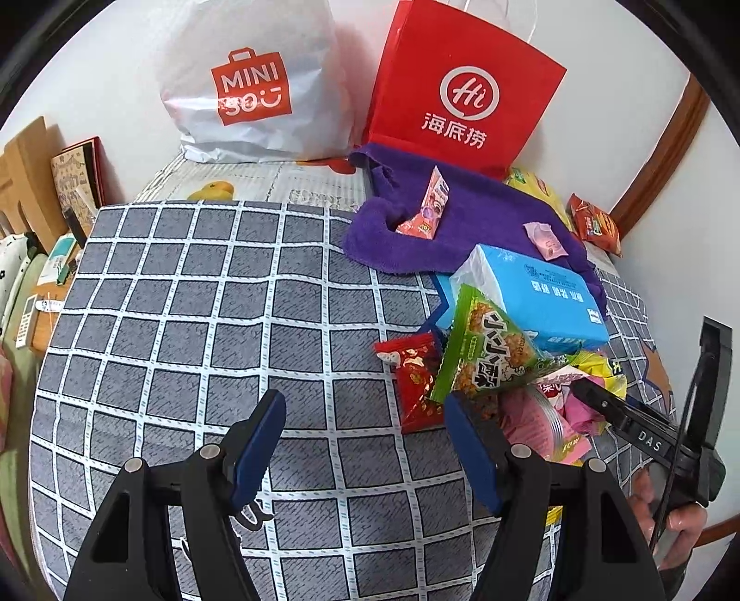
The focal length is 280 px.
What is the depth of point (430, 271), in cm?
24.9
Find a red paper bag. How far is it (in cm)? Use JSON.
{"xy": [463, 93], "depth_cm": 26.9}
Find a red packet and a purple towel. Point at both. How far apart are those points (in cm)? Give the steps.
Red packet: at (416, 375), depth ≈ 17.7 cm
Purple towel: at (486, 217), depth ≈ 35.5 cm
Gap across the image ≈ 22.6 cm
Depth gap = 35.5 − 17.7 = 17.8 cm
Distance = √(gap across the image² + depth gap²) = √(22.6² + 17.8²) = 28.8 cm
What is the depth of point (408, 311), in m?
0.231
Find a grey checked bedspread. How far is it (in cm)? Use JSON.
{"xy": [208, 324], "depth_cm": 18.2}
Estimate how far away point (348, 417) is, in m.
0.173
